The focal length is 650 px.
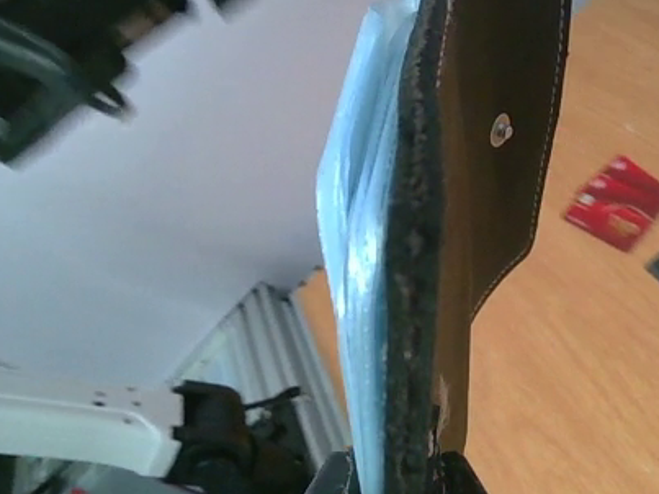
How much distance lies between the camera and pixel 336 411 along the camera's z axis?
65.6 cm

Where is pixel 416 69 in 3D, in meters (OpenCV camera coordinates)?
(0.011, -0.022, 0.081)

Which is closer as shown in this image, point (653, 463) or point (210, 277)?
point (653, 463)

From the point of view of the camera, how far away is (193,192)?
2.627 ft

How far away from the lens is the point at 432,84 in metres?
0.079

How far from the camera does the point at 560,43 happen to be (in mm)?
147

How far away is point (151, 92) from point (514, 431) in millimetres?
518

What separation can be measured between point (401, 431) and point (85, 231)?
77.9 cm

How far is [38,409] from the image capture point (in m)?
0.505

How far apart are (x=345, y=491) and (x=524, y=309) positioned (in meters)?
0.506

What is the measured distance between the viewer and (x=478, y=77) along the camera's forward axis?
13.1 cm

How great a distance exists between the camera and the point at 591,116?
616mm

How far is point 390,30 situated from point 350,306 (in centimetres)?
4.0

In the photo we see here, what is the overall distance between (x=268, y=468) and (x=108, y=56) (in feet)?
1.384

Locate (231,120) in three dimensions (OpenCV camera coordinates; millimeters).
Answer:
(-112, -147, 766)

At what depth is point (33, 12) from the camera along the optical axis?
0.903 ft

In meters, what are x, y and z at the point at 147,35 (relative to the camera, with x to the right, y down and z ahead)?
(-0.083, -0.098, 0.307)

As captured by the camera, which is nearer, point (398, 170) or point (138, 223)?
point (398, 170)

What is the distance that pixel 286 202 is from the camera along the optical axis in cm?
83.9

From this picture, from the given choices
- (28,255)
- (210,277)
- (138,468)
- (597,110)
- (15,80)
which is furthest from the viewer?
(210,277)

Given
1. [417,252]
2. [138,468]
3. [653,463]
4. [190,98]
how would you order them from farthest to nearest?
[190,98] > [138,468] > [653,463] > [417,252]

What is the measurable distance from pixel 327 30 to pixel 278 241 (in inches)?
10.97

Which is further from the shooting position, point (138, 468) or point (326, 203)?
point (138, 468)
